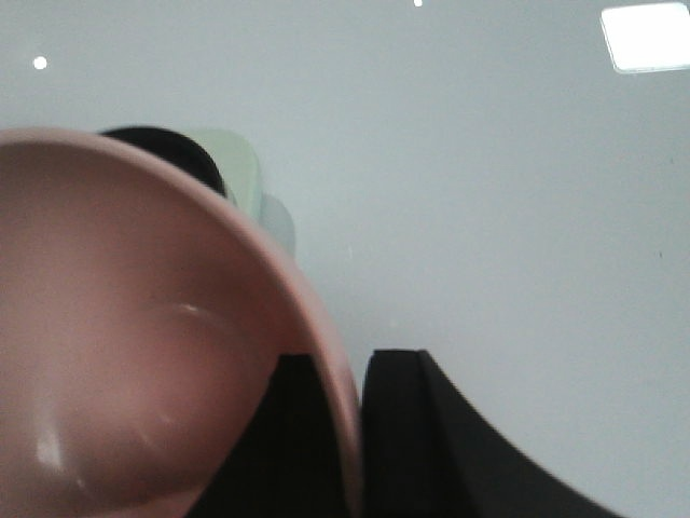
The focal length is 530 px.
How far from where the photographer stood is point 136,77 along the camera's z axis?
1.780 ft

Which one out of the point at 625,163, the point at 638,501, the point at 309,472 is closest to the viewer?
the point at 309,472

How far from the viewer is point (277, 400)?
0.093 metres

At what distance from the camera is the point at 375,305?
0.394 m

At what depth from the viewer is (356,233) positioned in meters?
0.426

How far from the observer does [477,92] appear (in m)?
0.476

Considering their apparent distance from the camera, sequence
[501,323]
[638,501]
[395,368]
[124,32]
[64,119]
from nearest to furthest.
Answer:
[395,368], [638,501], [501,323], [64,119], [124,32]

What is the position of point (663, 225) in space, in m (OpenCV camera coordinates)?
(0.237, -0.016, 0.395)

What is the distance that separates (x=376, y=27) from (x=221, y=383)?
0.468 meters

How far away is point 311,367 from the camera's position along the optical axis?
102 millimetres

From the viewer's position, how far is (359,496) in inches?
3.07

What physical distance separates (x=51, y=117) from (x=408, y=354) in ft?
1.771

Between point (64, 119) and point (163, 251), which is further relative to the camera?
point (64, 119)

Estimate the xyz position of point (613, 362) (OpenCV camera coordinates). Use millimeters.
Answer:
(180, 77, 356)

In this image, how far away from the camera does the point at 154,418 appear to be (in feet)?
0.475

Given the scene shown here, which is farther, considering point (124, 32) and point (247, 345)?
point (124, 32)

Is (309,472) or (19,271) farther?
(19,271)

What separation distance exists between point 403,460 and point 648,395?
13.06 inches

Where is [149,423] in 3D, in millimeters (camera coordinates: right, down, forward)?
(-52, 48, 145)

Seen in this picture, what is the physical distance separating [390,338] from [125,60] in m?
0.407

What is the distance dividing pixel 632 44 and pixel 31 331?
51.9 cm

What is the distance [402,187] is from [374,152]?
0.044 meters

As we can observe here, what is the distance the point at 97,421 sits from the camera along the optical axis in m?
0.144
